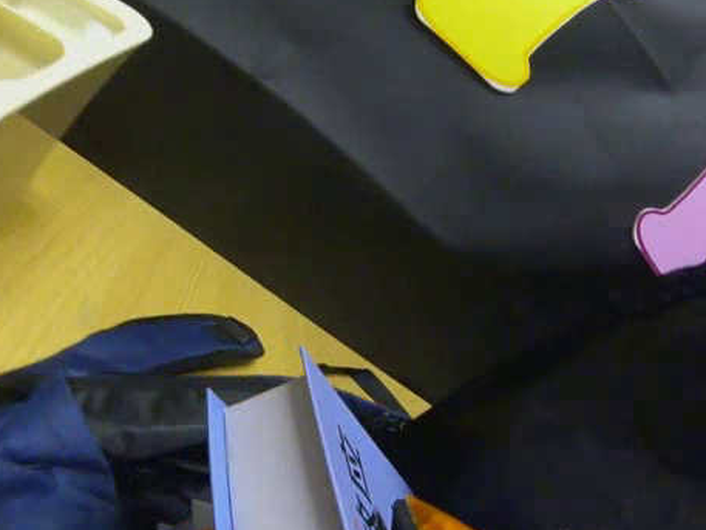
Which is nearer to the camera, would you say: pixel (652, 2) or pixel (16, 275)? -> pixel (16, 275)
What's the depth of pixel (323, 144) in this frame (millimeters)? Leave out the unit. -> 467
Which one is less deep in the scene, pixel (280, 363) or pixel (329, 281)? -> pixel (280, 363)
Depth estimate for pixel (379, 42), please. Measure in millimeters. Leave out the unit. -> 447
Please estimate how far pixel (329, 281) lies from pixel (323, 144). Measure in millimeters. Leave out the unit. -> 174
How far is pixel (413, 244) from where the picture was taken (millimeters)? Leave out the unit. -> 512
